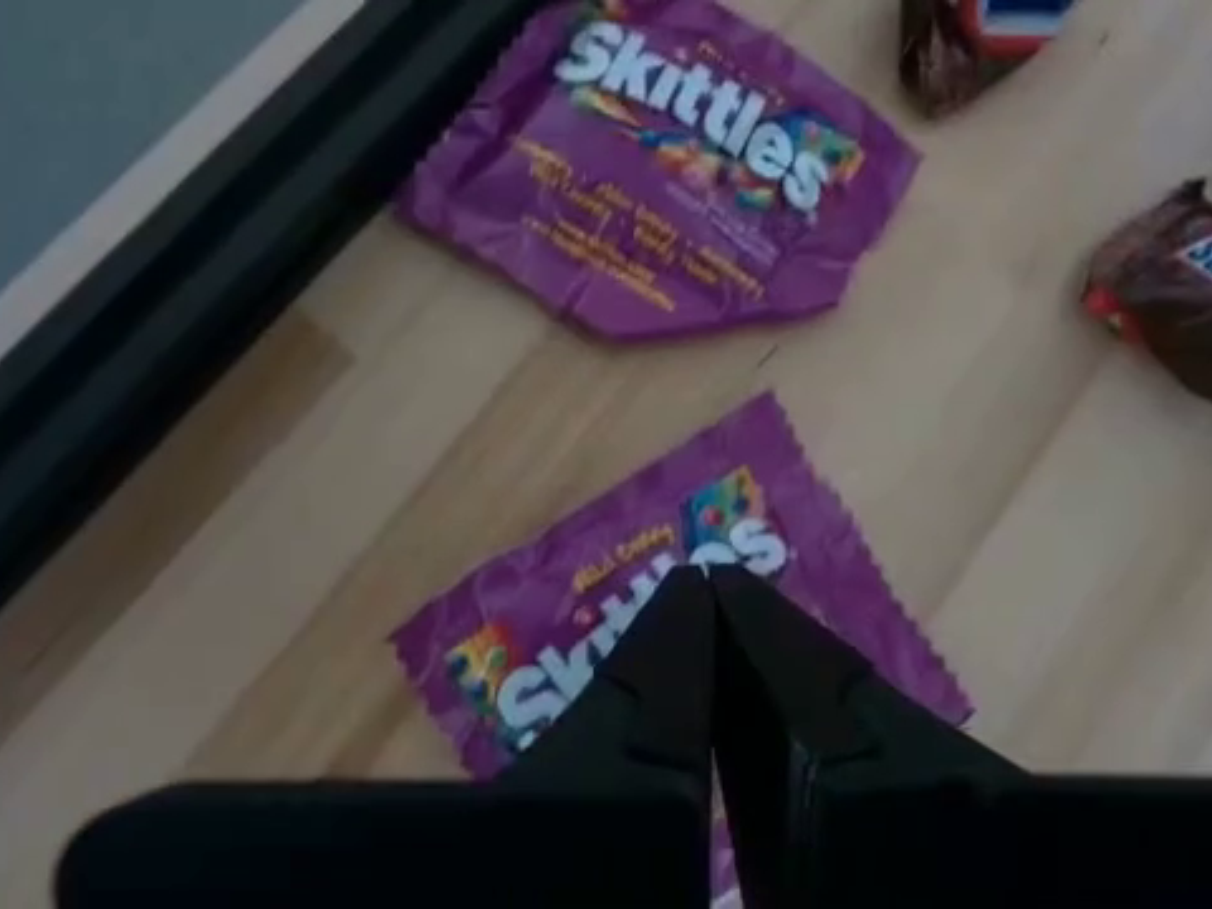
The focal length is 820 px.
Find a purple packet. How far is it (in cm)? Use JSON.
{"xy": [660, 167], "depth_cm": 15.2}
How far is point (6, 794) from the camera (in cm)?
13.8
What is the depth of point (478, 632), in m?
0.14
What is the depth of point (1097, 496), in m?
0.16
